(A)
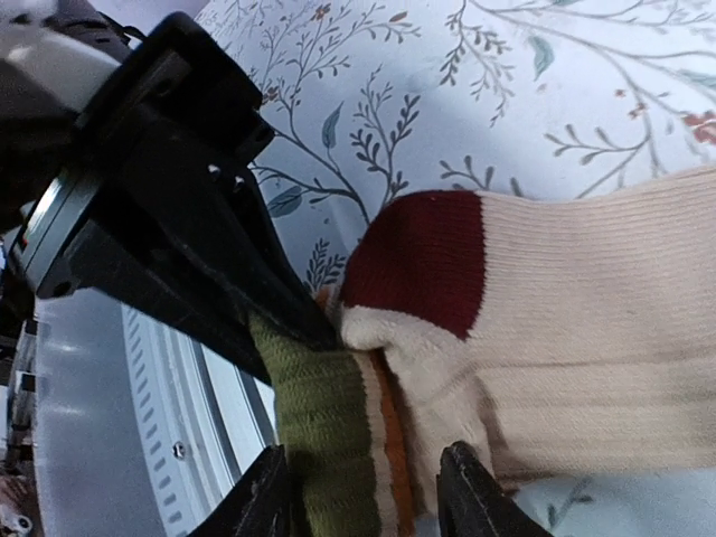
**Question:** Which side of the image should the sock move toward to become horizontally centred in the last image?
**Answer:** left

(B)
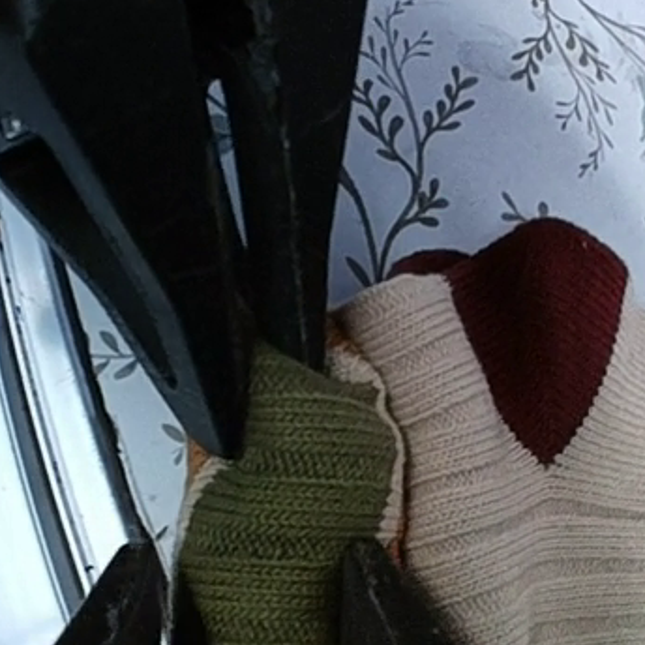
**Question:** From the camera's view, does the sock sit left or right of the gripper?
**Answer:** right

